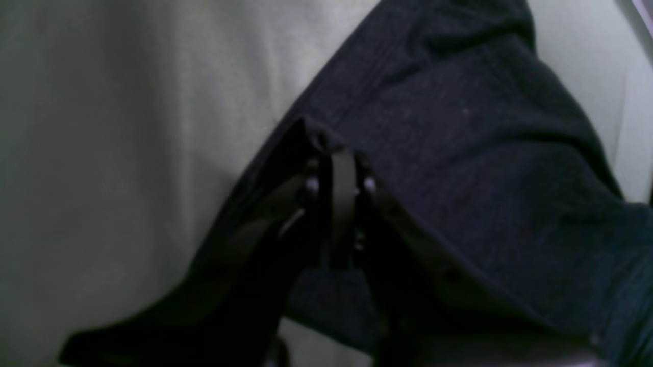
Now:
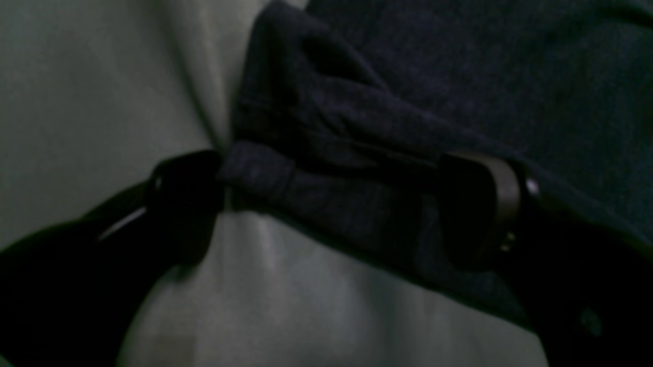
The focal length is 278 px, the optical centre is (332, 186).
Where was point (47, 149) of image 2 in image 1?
[59, 243]
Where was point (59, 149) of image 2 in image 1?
[69, 243]
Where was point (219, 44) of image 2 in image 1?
[206, 164]
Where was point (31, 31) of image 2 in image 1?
[59, 151]
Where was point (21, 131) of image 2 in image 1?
[39, 228]
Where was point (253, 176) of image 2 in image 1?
moved
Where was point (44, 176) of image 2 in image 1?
[53, 264]
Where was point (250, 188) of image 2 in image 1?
moved
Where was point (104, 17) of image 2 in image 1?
[120, 142]
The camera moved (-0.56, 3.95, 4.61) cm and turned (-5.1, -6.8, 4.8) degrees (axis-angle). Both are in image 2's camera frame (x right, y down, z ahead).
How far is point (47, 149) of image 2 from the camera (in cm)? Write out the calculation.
Same point in image 1: (59, 243)
Lens distortion: small
With the camera's turn undone = (59, 243) rotated by (5.1, 6.8, -4.8) degrees = (125, 232)
Shift in y = 232 - 149 = 83 px
Pixels from centre = 232 - 186 = 46 px
Depth = (focal length * move down - pixels from centre * move ahead) / shift = (278 * 3.95 - 46 * 4.61) / 83 = (1098.1 - 212.06) / 83 = 886.04 / 83 = 10.7 cm
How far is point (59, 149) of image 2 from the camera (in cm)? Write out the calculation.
Same point in image 1: (69, 243)
Lens distortion: small
With the camera's turn undone = (69, 243) rotated by (5.1, 6.8, -4.8) degrees = (133, 232)
Shift in y = 232 - 149 = 83 px
Pixels from centre = 232 - 186 = 46 px
Depth = (focal length * move down - pixels from centre * move ahead) / shift = (278 * 3.95 - 46 * 4.61) / 83 = (1098.1 - 212.06) / 83 = 886.04 / 83 = 10.7 cm
